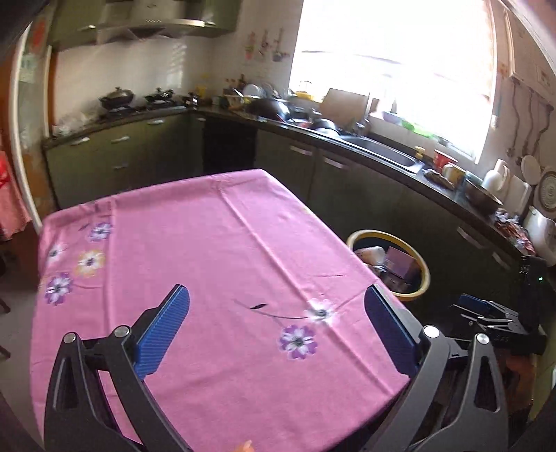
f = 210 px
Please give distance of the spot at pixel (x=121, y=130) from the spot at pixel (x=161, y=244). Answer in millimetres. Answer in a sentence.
I'd say 1472 mm.
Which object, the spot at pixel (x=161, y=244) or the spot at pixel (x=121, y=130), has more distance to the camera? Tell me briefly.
The spot at pixel (x=121, y=130).
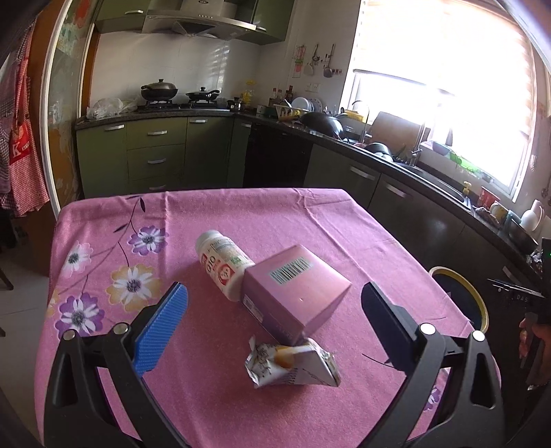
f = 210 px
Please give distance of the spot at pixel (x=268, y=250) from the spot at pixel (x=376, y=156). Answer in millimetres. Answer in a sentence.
I'd say 764 mm.
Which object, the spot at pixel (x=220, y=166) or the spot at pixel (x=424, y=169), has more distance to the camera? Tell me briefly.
The spot at pixel (x=220, y=166).
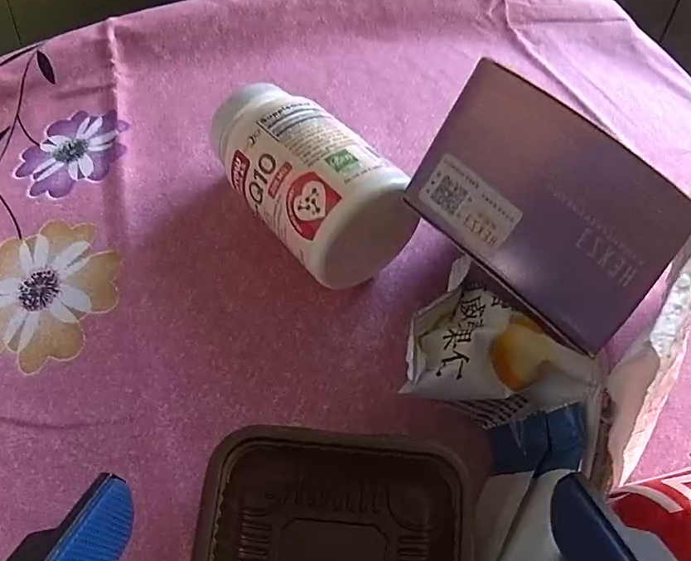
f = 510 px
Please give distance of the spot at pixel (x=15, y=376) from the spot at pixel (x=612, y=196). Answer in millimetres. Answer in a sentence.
I'd say 202 mm.
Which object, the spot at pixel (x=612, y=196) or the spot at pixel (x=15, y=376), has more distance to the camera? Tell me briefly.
The spot at pixel (x=15, y=376).
